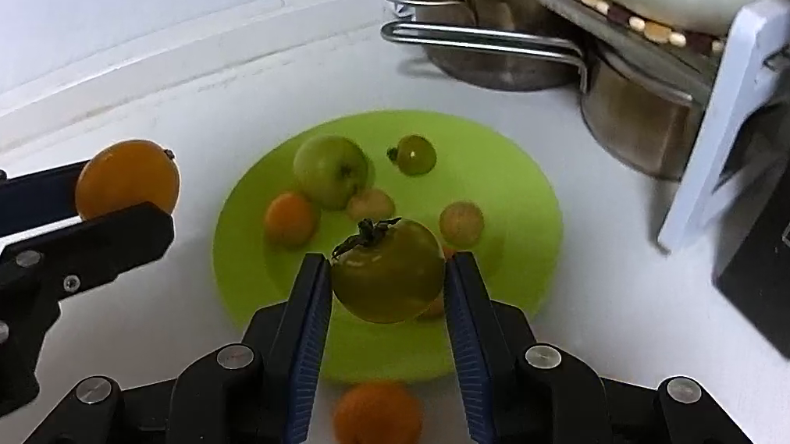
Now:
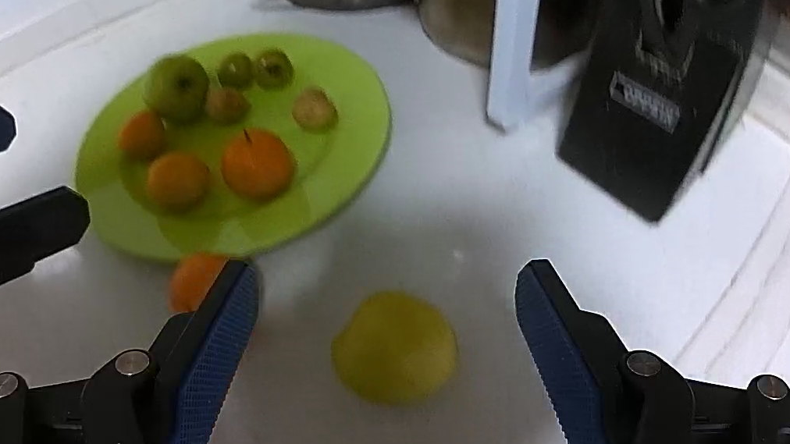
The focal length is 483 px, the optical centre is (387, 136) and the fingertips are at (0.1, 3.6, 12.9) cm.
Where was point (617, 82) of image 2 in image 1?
out of view
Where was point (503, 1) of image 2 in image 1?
[704, 140]
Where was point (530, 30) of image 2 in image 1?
[720, 166]
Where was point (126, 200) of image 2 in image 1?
[266, 284]
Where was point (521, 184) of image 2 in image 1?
[673, 306]
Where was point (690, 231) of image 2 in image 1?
out of view
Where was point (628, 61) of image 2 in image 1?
out of view
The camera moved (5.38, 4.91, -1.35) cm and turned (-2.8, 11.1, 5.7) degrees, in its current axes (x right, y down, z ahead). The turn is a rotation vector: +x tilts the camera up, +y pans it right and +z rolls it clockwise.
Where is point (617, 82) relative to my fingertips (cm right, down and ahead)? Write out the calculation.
In image 1: out of view, so can't triangulate
Depth by eye ≈ 24.1 cm
Right of the camera ≈ 12.5 cm
Down from the camera ≈ -3.0 cm
Offset = (right, down, depth) − fingertips = (12.5, -3.0, 24.1) − (0.1, 3.6, 12.9) = (12.4, -6.6, 11.2) cm
Between the fingers? no
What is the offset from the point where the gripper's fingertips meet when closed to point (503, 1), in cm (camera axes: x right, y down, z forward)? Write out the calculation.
In image 1: (704, 140)
Lens distortion: large, but it has little effect on this depth
Without the rotation = (704, 140) rotated by (2.8, -11.1, -5.7) degrees = (582, 93)
Disparity in y = 93 − 1 = 92 px
Pixels from centre = 93 − 136 = -43 px
Depth = (focal length × move down − pixels from centre × move ahead) ÷ disparity = (483 × 4.91 − (-43) × (-1.35)) ÷ 92 = (2371.53 − 58.05) ÷ 92 = 2313.48 ÷ 92 = 25.1 cm
Right of the camera ≈ 6.3 cm
Down from the camera ≈ -7.3 cm
Offset = (right, down, depth) − fingertips = (6.3, -7.3, 25.1) − (0.1, 3.6, 12.9) = (6.2, -10.9, 12.2) cm
Between the fingers? no
